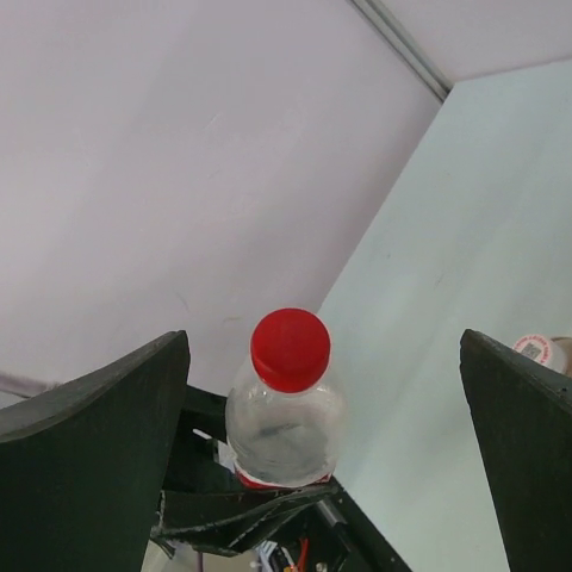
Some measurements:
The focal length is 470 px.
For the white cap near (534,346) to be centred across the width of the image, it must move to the left.
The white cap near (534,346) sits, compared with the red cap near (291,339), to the right in the photo.
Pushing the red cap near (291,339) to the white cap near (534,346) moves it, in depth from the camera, farther
